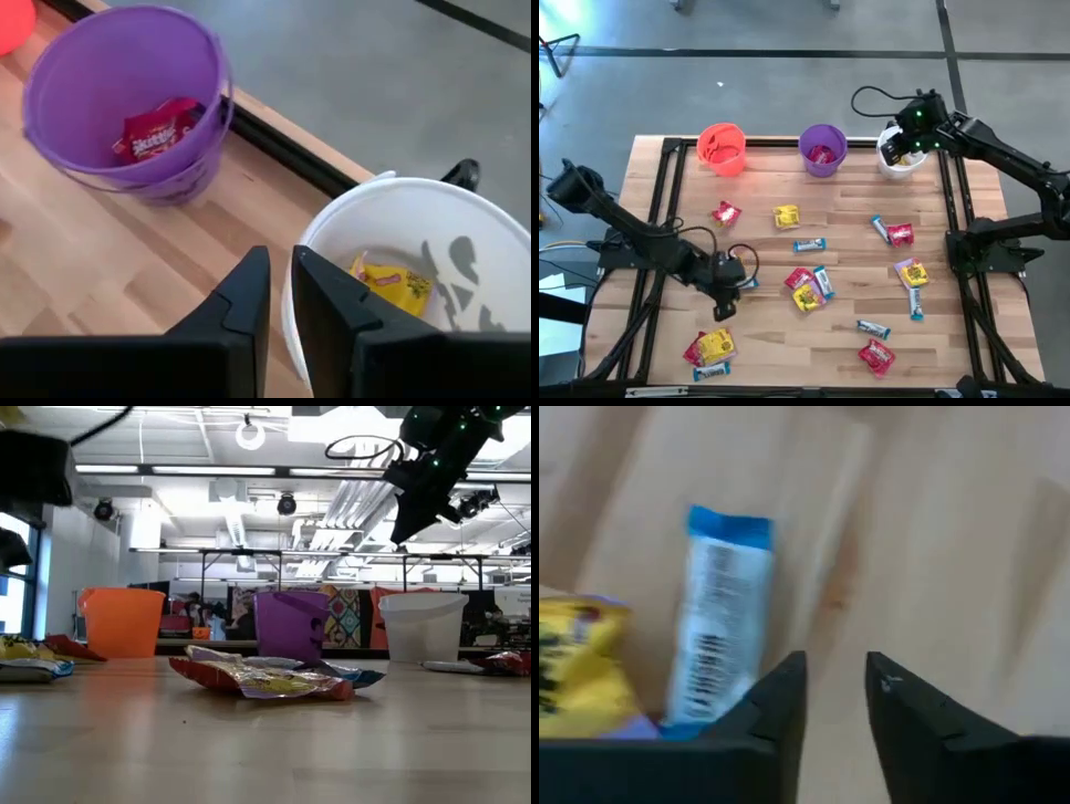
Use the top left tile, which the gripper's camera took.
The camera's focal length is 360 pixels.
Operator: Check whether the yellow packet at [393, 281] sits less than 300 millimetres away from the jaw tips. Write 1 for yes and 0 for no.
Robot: 1
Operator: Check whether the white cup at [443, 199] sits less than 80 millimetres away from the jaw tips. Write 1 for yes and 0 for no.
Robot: 0
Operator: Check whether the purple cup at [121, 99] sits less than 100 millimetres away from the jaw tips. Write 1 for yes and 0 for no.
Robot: 0
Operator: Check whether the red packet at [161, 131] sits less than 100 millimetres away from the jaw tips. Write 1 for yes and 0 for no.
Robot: 0
